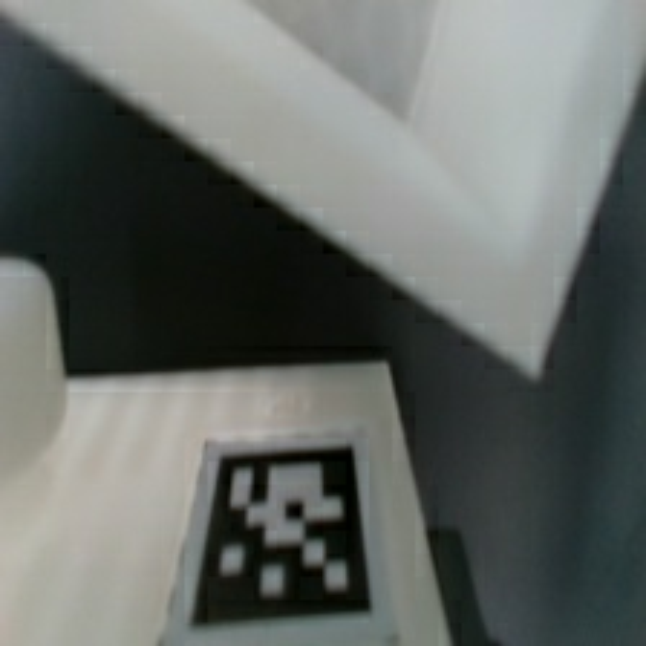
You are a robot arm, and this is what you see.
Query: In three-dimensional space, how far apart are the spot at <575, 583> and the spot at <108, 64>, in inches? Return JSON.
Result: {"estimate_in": 4.1}
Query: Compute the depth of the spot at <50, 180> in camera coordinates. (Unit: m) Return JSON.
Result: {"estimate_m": 0.075}
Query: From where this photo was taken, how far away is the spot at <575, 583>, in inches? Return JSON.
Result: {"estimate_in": 3.9}
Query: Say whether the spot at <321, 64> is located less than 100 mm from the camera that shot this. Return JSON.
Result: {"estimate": true}
